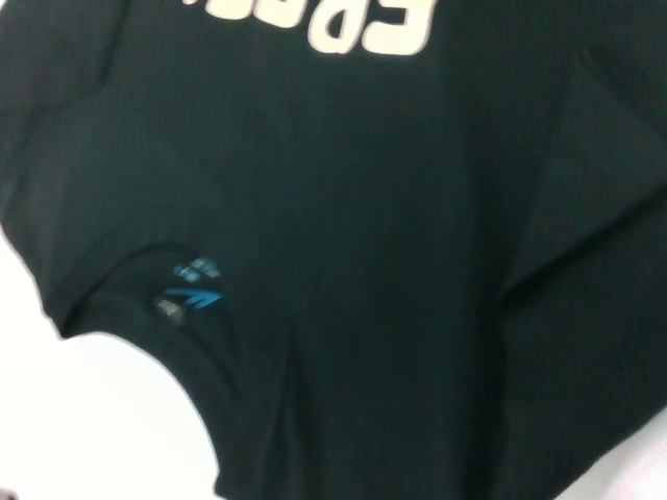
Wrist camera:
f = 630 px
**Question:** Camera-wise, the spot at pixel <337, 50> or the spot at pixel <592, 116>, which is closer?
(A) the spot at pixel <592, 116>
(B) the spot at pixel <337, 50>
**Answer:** A

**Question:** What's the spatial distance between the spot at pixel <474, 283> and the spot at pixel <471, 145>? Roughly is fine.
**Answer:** 6 centimeters

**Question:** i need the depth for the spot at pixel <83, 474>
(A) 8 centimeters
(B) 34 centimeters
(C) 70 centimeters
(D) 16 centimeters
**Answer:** B

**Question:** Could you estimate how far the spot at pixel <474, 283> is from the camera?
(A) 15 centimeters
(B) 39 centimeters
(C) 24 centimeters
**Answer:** C

